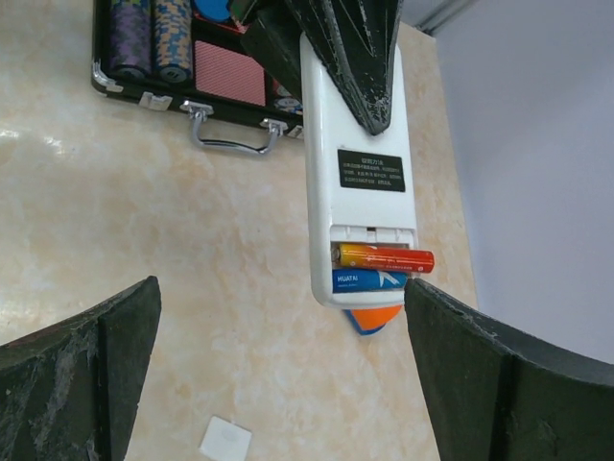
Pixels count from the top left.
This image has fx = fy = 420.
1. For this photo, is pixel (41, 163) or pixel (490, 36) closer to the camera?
Depth-wise, of pixel (41, 163) and pixel (490, 36), the nearer is pixel (41, 163).
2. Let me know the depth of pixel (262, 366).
The depth of pixel (262, 366) is 44.5 cm.
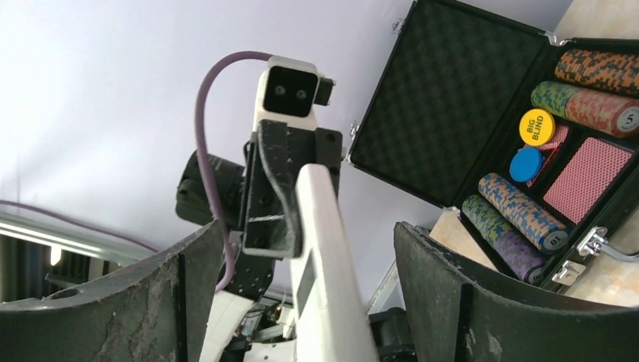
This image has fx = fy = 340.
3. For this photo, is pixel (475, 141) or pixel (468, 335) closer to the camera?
Depth-wise, of pixel (475, 141) and pixel (468, 335), the nearer is pixel (468, 335).
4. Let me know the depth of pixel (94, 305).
The depth of pixel (94, 305) is 6.2 cm.
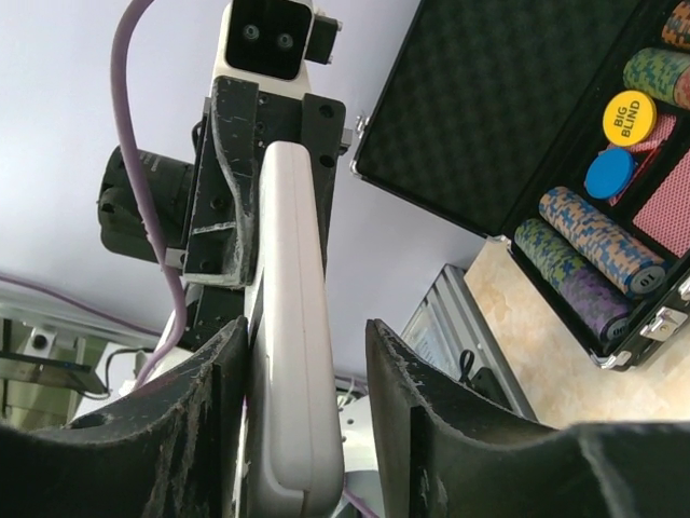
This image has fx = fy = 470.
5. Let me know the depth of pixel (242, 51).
The depth of pixel (242, 51) is 24.2 cm.
